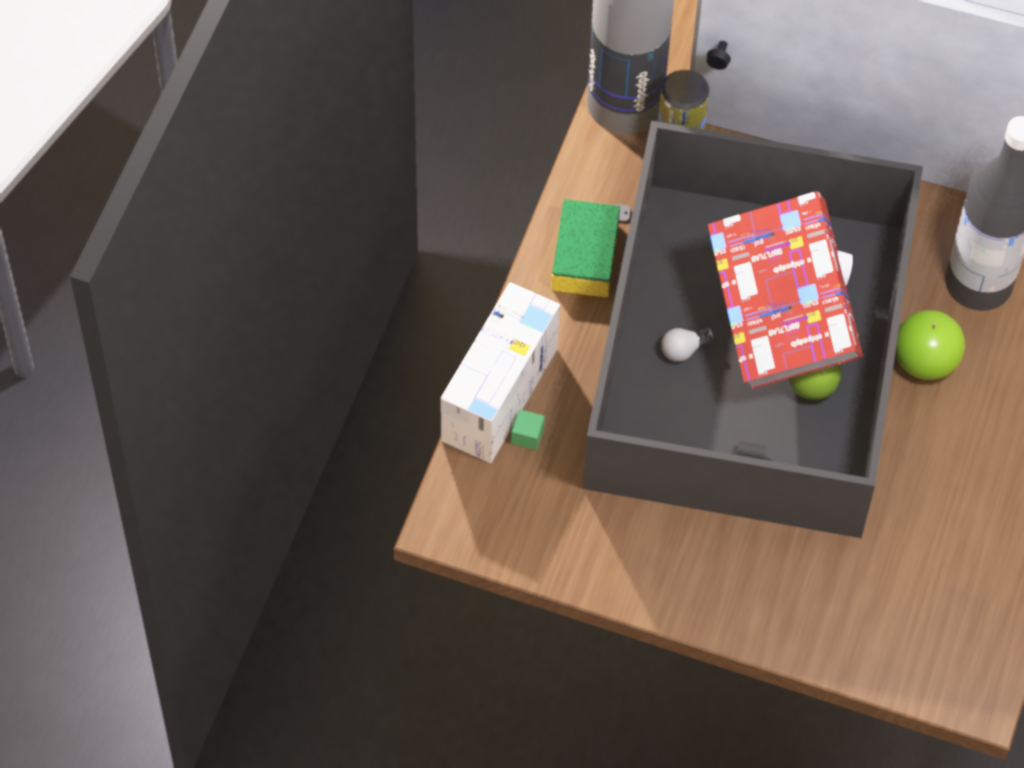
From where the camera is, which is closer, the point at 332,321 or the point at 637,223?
the point at 637,223

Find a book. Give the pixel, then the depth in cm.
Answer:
[785,290], 325.0 cm

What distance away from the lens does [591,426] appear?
3.177m

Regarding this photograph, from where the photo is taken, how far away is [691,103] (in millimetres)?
3360

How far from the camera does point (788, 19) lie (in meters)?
3.295

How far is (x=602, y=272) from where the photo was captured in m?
3.364

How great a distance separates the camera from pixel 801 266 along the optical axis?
10.662 ft

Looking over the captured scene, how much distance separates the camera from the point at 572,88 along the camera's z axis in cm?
458.4

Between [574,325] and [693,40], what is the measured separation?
344 millimetres

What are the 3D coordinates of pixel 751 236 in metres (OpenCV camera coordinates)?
(0.255, -0.157, 3.275)

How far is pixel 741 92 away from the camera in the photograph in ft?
11.268

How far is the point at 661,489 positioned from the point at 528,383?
18.7 centimetres

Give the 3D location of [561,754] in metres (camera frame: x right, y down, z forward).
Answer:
(0.065, 0.490, 4.059)

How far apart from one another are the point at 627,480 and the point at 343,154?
756 millimetres

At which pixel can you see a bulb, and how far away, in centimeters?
(684, 343), 332.4 centimeters

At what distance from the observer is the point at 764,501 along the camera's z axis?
3222 millimetres

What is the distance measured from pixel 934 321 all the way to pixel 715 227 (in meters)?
0.257

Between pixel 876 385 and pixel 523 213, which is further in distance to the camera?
pixel 523 213

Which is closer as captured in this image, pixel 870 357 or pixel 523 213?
pixel 870 357
